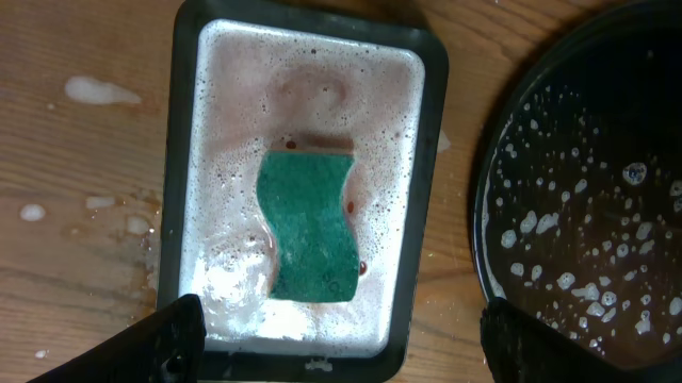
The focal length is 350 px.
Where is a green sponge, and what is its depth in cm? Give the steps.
Position in the image: (302, 177)
Edges: (303, 153), (312, 301)
Size in the image = √((312 - 303)² + (301 - 153)²) = 148 px
Real size ≈ 11.2 cm
Distance = focal length × real size / size in the image = 350 × 11.2 / 148 = 26.5 cm
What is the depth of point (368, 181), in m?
0.279
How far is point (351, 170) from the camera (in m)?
0.277
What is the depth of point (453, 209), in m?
0.303
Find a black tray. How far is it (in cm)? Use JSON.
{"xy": [240, 366], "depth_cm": 27.0}
